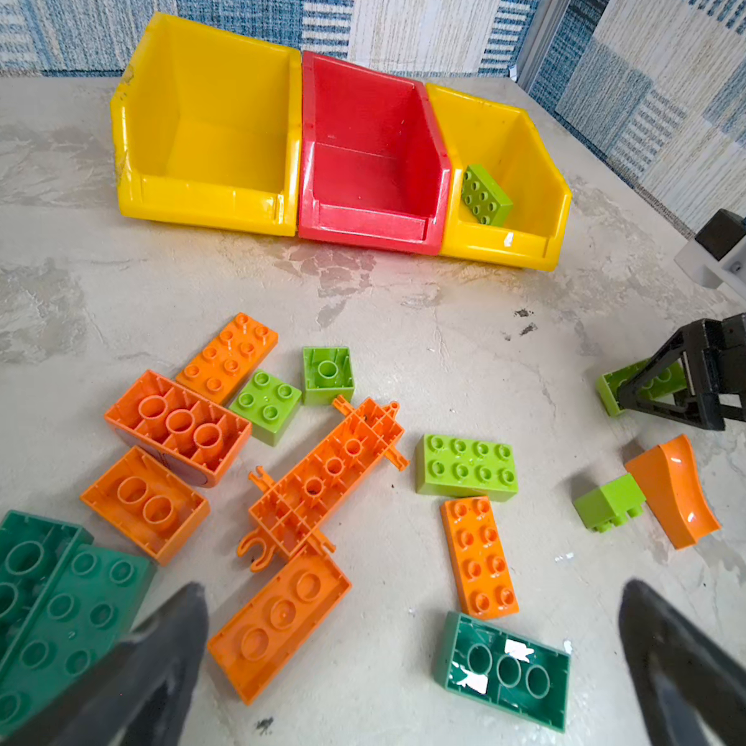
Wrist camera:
how should u move the fingers to reach the red bin seen at [375, 164] (side, height, depth)
Measure in centimeters. Answer in JSON. Use signs: + is right and down and forward. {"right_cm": -3.3, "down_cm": -6.1, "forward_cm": 43.6}
Is the orange brick seen at [475, 545] right of the gripper or left of it? Answer in JSON. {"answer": "right"}
How much more must the gripper move forward for its fingers to be level with the orange brick seen at [475, 545] (centimeters)? Answer in JSON. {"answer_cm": 11.8}
